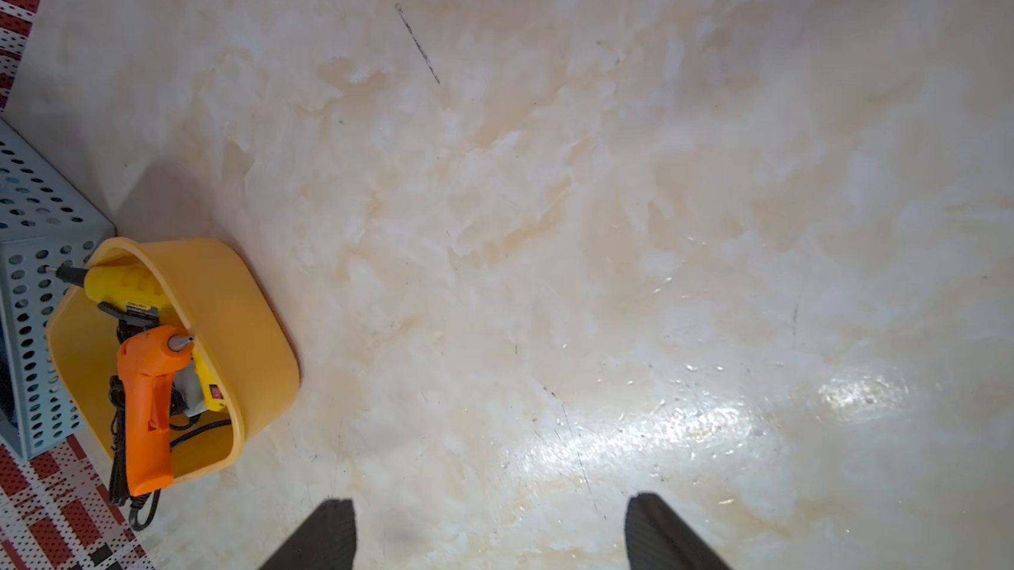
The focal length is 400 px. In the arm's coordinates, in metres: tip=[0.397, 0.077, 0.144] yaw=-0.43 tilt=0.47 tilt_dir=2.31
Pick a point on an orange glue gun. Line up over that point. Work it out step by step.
Orange glue gun: at (156, 353)
Going straight down, the gripper lands at: (594, 335)
Gap right in the picture: about -0.280 m
Gap up in the picture: about -0.035 m
Picture right, in the arm's axes = (cos(yaw), sin(yaw)) = (cos(-0.43), sin(-0.43)) = (0.909, -0.417)
Picture up, in the arm's axes = (-sin(yaw), cos(yaw)) = (0.417, 0.909)
Move = gap right * picture right + gap up * picture up = -0.280 * (0.909, -0.417) + (-0.035) * (0.417, 0.909) = (-0.269, 0.085) m
New position = tip + move = (0.397, 0.077) + (-0.269, 0.085) = (0.128, 0.162) m
Length of the move = sqrt((-0.269)^2 + 0.085^2) = 0.282 m
Lined up to begin with (within 0.02 m)? 0.282 >= 0.02, so no
